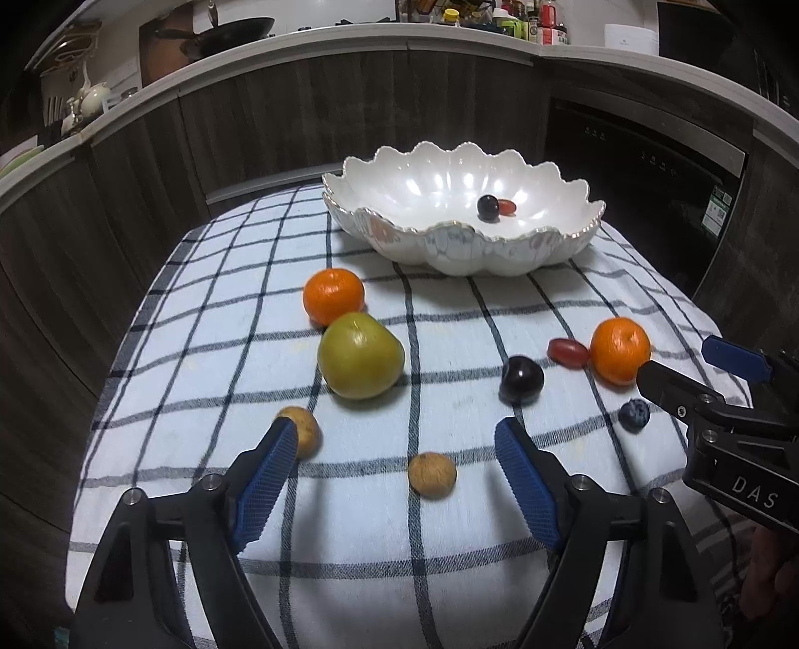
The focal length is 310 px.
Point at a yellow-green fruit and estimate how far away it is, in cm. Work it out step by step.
Pixel: (362, 359)
Opposite edges: (327, 327), (388, 388)
Span in pixels = sqrt((388 - 327)^2 + (388 - 327)^2) = 86 px
Physical span: about 4.5 cm
Distance from the camera = focal length * physical span / span in pixels = 310 * 4.5 / 86 = 16.2 cm
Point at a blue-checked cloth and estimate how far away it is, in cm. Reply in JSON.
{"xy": [353, 562], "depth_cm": 11.4}
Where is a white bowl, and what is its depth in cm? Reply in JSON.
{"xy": [412, 203], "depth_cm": 35.3}
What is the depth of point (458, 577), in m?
0.106
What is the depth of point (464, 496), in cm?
13.5
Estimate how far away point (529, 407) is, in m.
0.168
